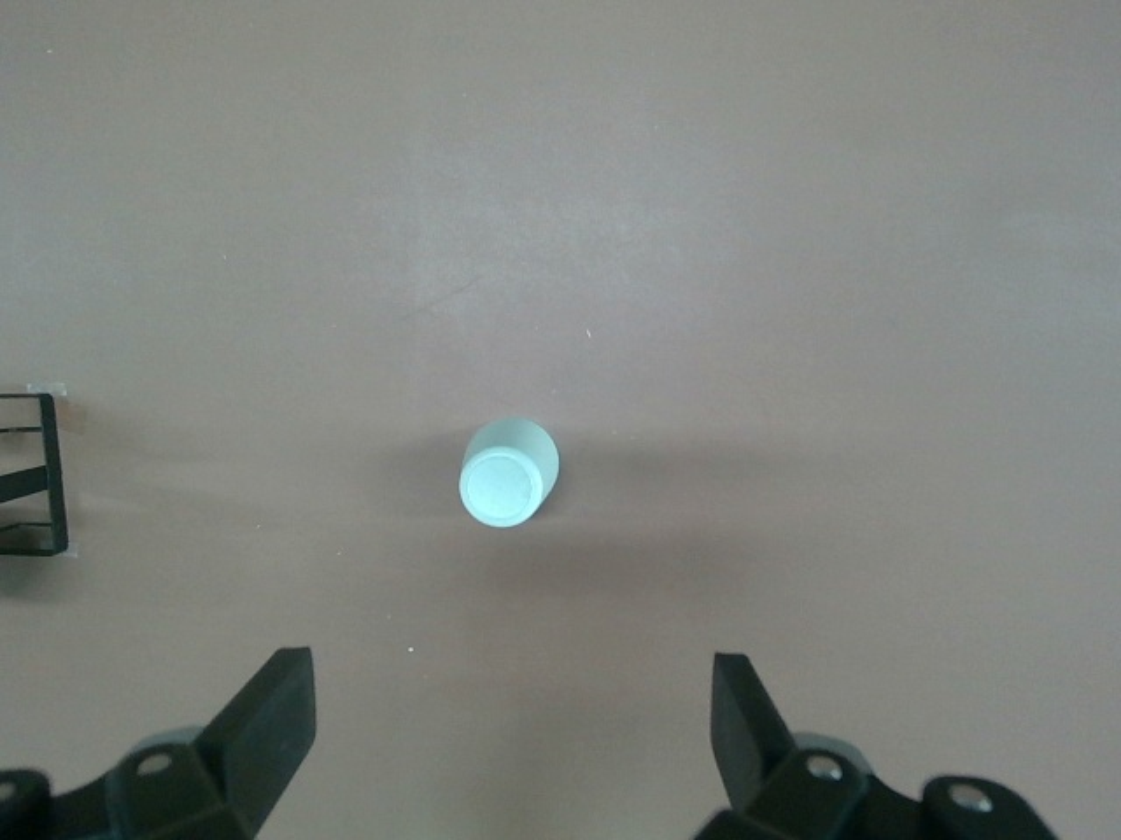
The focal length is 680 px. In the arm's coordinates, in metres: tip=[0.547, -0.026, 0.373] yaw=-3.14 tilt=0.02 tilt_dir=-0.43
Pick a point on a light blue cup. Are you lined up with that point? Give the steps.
Light blue cup: pixel (512, 462)
Going straight down, the gripper lands at: (555, 450)
Gap right in the picture ≈ -0.027 m
Gap up in the picture ≈ 0.001 m
Picture right, in the arm's axes = (cos(yaw), sin(yaw)) = (cos(-3.14), sin(-3.14)) = (-1.000, -0.002)
Picture up, in the arm's axes = (-sin(yaw), cos(yaw)) = (0.002, -1.000)
Move = gap right × picture right + gap up × picture up = -0.027 × (-1.000, -0.002) + 0.001 × (0.002, -1.000) = (0.027, -0.001) m
New position = tip + move = (0.547, -0.026) + (0.027, -0.001) = (0.574, -0.027) m
Distance to move = √(0.027² + (-0.001)²) = 0.027 m
Lined up (within 0.02 m)? 0.027 ≥ 0.02, so no
